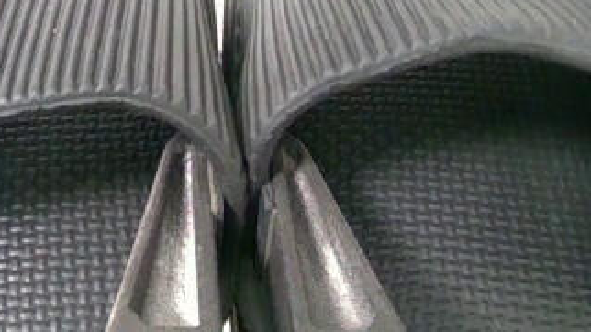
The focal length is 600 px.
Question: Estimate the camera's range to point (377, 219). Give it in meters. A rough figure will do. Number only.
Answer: 0.13

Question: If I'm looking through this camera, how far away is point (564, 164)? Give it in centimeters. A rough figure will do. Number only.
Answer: 14

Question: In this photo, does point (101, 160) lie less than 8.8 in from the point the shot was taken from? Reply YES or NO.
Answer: YES

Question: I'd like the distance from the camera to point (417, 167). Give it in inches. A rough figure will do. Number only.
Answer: 5

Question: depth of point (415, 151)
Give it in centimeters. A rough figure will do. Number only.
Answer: 14

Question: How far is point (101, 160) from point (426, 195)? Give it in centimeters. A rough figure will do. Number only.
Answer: 7

